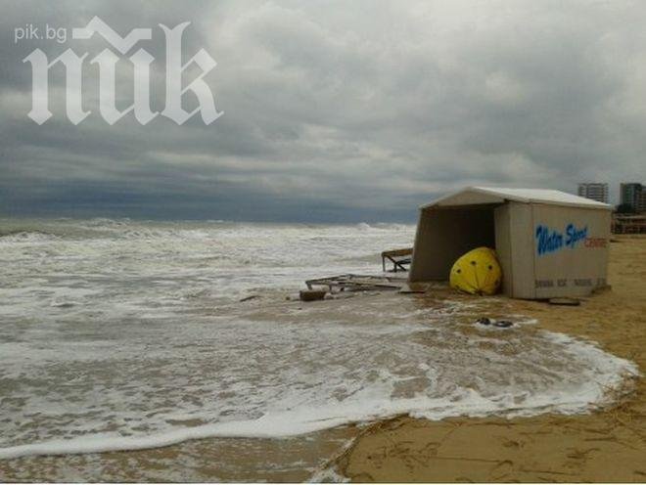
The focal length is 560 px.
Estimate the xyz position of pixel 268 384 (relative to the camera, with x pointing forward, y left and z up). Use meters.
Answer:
(5.48, 0.53, -1.39)

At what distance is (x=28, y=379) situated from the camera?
19.2ft

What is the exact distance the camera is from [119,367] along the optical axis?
6320mm

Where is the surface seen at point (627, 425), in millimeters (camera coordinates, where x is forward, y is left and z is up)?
(4109, -2222, -1338)

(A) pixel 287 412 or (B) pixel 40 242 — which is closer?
(A) pixel 287 412

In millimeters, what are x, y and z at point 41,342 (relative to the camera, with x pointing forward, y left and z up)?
(7691, 3839, -1369)

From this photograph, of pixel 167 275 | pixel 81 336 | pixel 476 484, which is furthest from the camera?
pixel 167 275

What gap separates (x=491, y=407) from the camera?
4605mm

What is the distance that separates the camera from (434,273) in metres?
14.5

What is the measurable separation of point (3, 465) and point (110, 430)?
787mm

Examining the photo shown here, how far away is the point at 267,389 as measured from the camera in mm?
5324

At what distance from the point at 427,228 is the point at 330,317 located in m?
5.36

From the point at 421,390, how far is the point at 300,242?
3419 centimetres

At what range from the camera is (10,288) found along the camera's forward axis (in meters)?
14.1

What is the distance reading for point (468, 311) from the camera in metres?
9.60

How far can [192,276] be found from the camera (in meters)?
18.1

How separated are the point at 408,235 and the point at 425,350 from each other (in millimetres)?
52350

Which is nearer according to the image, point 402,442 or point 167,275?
point 402,442

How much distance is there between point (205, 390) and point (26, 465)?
182 centimetres

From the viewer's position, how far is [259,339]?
7.67 m

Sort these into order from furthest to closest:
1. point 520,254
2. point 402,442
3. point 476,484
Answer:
point 520,254, point 402,442, point 476,484

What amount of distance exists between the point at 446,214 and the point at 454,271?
2353mm
